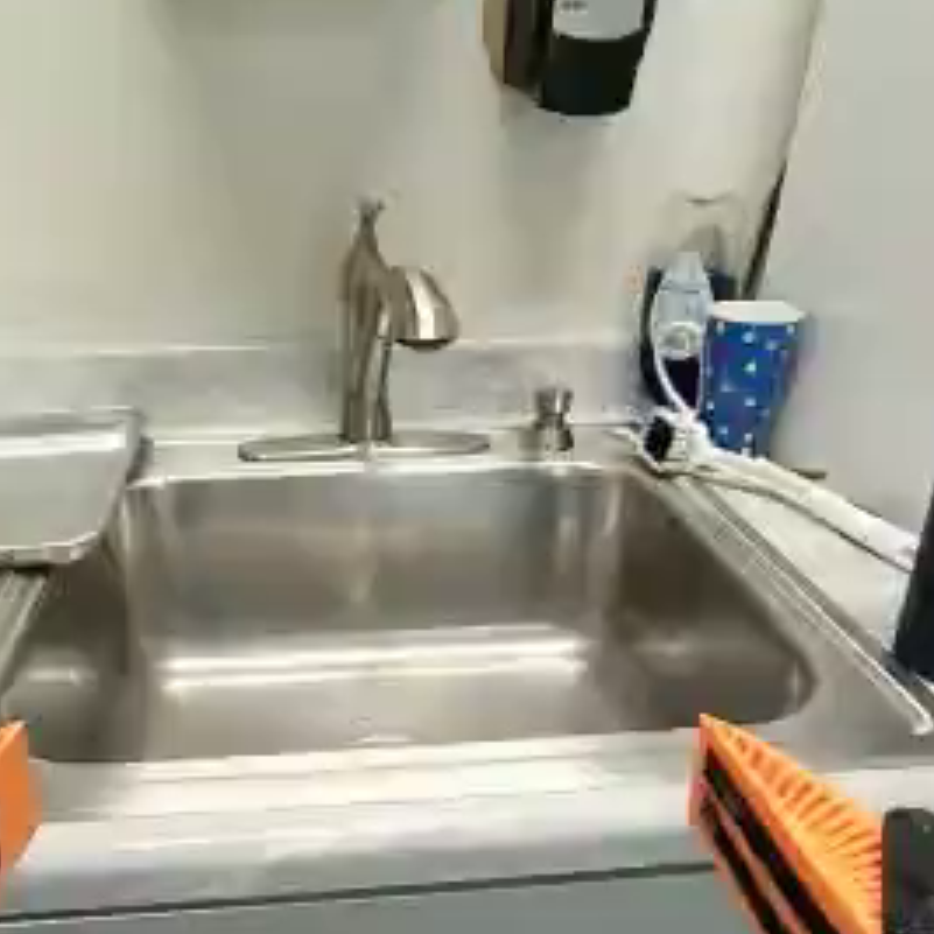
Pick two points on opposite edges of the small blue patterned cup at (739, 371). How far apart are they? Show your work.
Real span ≈ 8.0 cm
Edges: (704, 362), (789, 384)
Span in the image = √((789 - 704)² + (384 - 362)²) = 88 px
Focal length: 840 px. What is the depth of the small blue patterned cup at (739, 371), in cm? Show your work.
Distance = focal length × real span / span in the image = 840 × 8.0 / 88 = 76.4 cm
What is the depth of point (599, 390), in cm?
94.1
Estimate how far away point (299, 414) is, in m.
0.93
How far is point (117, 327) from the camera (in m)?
0.89
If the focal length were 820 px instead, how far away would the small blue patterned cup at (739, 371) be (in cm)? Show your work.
Distance = focal length × real span / span in the image = 820 × 8.0 / 88 = 74.5 cm
